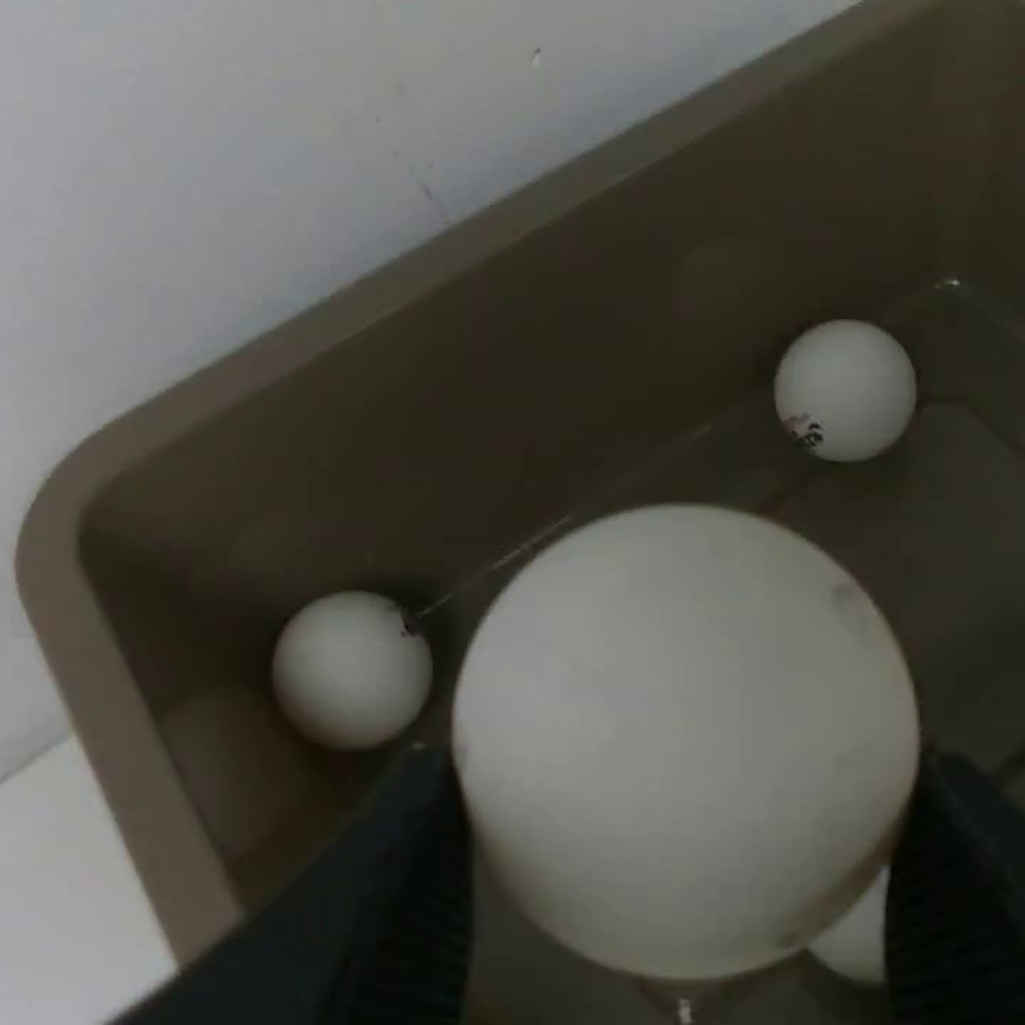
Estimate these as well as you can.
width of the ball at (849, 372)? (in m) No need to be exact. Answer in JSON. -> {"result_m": 0.04}
